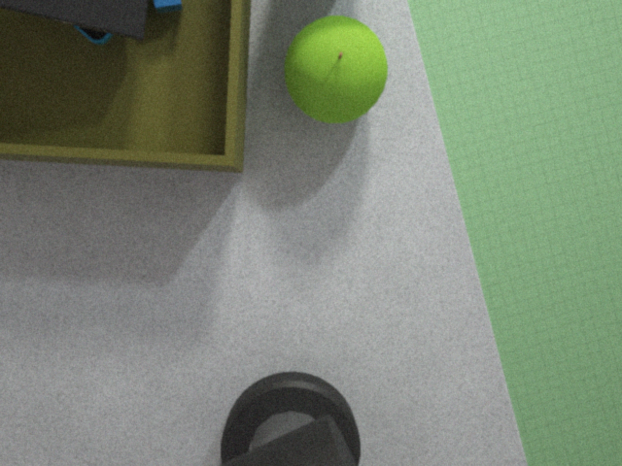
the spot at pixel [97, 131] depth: 47.6 cm
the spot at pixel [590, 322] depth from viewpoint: 128.2 cm
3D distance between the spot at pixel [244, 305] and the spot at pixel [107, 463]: 18.9 cm
